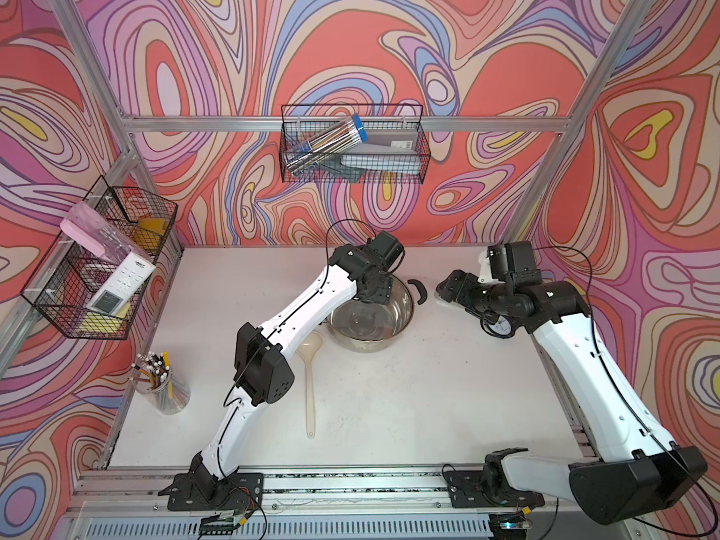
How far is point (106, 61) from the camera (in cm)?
80.6
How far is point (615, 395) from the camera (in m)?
0.419
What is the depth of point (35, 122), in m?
0.658
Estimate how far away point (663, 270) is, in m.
0.677
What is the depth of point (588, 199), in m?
0.868
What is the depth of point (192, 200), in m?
1.118
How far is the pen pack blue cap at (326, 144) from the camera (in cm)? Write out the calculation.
Real size ≈ 20.2 cm
Endpoints: (286, 162), (365, 125)
Size in pixels = √((365 - 286)² + (162 - 125)²) = 87 px
Focal length ≈ 340 px
Depth = focal length · real size / size in pixels = 340 · 20.2 / 87 = 78.9 cm
